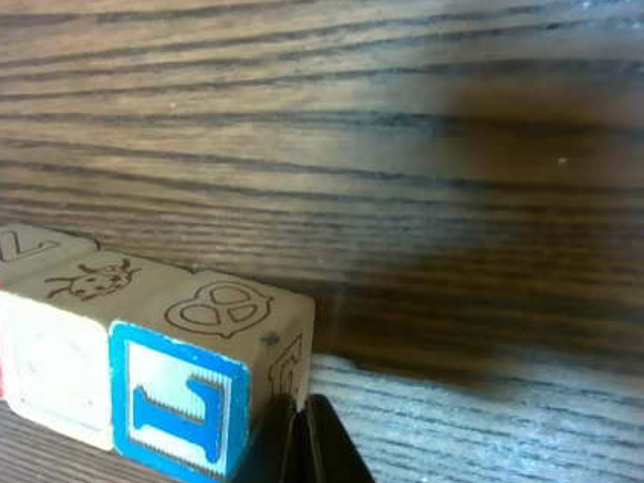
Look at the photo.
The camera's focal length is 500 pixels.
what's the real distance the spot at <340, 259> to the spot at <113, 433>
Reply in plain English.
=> The distance from the spot at <340, 259> to the spot at <113, 433> is 2.2 in.
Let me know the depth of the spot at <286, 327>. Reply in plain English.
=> The distance between the lens and the spot at <286, 327> is 3.7 in.
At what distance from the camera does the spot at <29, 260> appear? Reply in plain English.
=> The camera is separated from the spot at <29, 260> by 4.4 in.
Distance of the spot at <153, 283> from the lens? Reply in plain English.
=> Seen from the camera, the spot at <153, 283> lies at a depth of 4.2 in.
